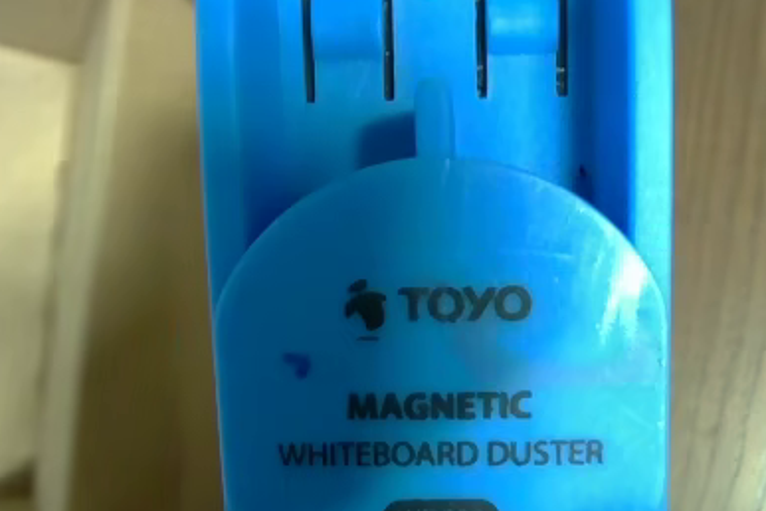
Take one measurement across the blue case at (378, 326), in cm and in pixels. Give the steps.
Real span: about 4.9 cm
Endpoints: (214, 326), (670, 326)
Span in pixels = 670 - 214 = 456 px
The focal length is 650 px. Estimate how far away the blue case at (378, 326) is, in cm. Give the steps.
Distance from the camera = focal length * real span / span in pixels = 650 * 4.9 / 456 = 7.0 cm
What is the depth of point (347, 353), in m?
0.069
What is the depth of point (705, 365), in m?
0.231
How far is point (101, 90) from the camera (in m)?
0.183
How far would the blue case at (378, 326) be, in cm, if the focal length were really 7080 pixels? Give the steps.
Distance from the camera = focal length * real span / span in pixels = 7080 * 4.9 / 456 = 76.1 cm
